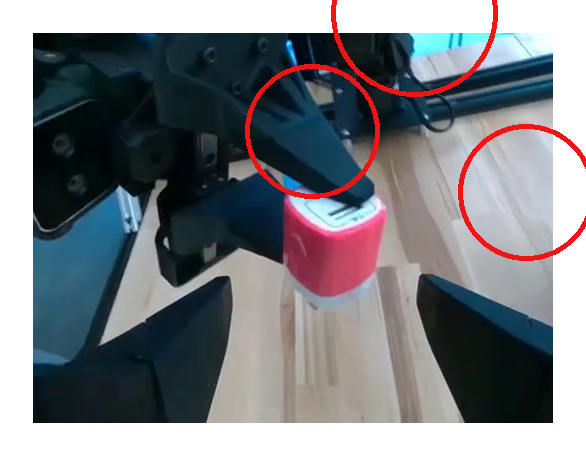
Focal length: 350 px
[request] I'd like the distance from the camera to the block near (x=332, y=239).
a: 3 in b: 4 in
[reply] b: 4 in
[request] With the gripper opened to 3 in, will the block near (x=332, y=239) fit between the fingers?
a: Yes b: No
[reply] a: Yes
